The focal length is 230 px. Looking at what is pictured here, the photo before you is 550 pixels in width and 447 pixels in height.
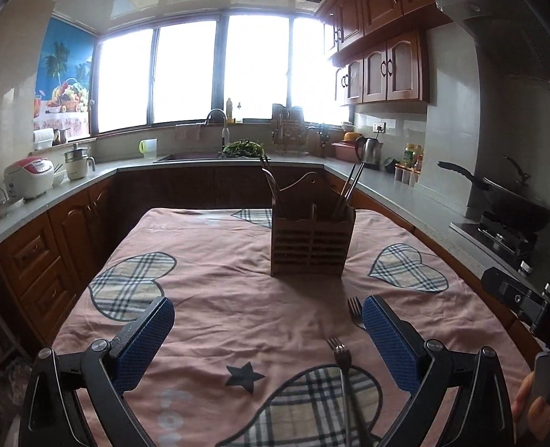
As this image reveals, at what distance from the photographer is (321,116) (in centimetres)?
203.5

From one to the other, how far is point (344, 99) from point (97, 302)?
6.434ft

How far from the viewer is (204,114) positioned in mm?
1905

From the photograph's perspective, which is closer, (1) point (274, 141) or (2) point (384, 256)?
(2) point (384, 256)

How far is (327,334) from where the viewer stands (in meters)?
0.30

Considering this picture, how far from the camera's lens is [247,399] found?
0.20 meters

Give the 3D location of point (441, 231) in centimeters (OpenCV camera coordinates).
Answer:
(47.8, 1.9, 53.4)

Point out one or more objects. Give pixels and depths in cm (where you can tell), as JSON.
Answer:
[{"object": "sink", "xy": [195, 157]}, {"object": "kettle", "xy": [370, 152], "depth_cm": 148.4}, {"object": "wooden utensil holder", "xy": [312, 238], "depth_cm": 39.6}, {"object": "stove", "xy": [499, 240]}, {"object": "pink cloth", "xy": [210, 284], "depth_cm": 38.1}, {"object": "rice cooker", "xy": [29, 176]}]

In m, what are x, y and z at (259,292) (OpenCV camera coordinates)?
(-0.026, 0.116, 0.374)

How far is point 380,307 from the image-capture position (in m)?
0.09

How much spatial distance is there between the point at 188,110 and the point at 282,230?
6.534ft

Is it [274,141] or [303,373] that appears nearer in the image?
[303,373]

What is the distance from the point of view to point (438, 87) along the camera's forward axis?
2.371 feet

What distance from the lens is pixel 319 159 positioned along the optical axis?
1.64m

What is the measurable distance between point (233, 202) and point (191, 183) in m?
0.30

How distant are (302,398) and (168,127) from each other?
6.750 ft

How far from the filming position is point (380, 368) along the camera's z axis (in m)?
0.23

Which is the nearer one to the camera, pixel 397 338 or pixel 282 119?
pixel 397 338
